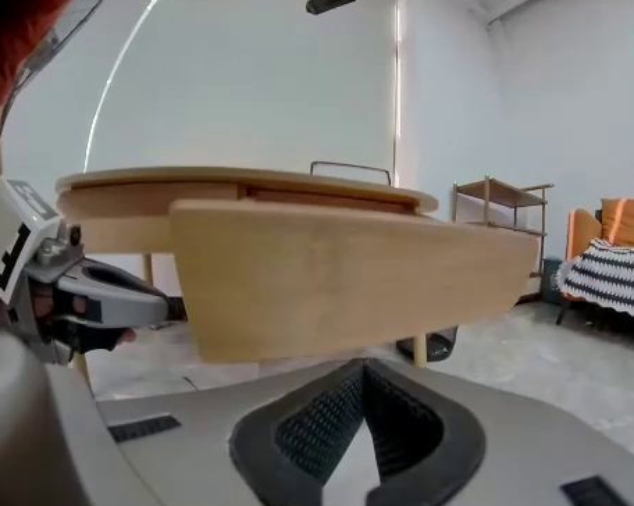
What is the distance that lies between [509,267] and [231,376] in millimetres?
628

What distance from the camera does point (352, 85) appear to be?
106.0 centimetres

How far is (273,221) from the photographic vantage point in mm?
112

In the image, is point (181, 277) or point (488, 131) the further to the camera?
point (488, 131)

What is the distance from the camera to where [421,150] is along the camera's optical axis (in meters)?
0.957

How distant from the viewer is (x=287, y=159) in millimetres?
1020

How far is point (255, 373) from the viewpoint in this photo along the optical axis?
51.5cm

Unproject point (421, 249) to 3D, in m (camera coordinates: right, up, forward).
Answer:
(0.074, 0.003, 0.135)

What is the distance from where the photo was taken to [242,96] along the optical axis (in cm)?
94.4

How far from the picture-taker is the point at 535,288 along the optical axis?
2.647 feet

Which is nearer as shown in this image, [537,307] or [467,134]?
[537,307]

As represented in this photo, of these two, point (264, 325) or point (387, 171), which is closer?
point (264, 325)

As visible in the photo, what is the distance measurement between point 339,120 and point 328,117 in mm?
65

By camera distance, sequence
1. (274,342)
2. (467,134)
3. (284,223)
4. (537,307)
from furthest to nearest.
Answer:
1. (467,134)
2. (537,307)
3. (274,342)
4. (284,223)

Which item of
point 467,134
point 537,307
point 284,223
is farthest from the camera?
point 467,134

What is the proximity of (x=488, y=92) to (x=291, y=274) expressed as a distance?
2.106 m

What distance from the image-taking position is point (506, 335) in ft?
1.715

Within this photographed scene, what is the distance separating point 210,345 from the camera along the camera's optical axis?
0.133 metres

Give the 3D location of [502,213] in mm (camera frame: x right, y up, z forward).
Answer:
(1289, 296, 1090)

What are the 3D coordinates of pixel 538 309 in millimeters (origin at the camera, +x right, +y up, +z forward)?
(1123, -301, 674)

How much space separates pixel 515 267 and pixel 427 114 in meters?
1.196

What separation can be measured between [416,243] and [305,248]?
0.076 metres

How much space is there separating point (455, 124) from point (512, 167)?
652 millimetres
